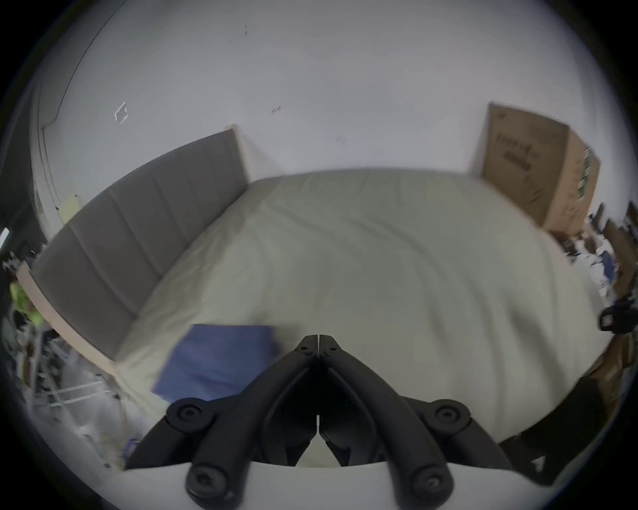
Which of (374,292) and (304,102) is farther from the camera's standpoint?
(304,102)

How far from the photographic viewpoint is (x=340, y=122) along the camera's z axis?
840mm

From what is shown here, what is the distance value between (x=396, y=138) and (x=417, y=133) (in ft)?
0.41

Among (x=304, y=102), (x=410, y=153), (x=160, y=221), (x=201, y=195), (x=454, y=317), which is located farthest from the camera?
(x=410, y=153)

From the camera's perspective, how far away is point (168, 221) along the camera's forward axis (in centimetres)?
50.5

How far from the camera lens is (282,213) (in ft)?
2.16

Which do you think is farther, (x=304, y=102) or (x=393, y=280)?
(x=304, y=102)

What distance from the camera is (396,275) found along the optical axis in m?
0.40

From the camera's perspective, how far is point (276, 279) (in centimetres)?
42.4

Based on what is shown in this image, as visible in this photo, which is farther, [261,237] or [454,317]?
[261,237]

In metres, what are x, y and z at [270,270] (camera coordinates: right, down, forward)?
(-0.120, 0.035, 0.449)

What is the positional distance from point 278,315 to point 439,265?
387mm

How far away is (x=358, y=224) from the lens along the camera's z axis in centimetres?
56.1

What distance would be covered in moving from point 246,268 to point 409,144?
102.3cm

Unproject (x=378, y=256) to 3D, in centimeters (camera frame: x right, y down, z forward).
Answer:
(14.4, 0.3, 44.7)

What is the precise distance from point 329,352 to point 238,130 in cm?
122.6

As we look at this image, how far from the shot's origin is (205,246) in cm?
56.5

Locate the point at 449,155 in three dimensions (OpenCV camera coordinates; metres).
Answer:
(0.764, -0.591, 0.833)

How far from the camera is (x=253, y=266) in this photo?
46.6 cm

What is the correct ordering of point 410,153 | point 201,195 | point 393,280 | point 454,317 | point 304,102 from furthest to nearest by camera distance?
1. point 410,153
2. point 304,102
3. point 201,195
4. point 393,280
5. point 454,317

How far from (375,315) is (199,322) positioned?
1.222ft

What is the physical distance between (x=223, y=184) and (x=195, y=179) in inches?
7.37

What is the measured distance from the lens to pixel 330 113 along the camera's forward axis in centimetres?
81.1
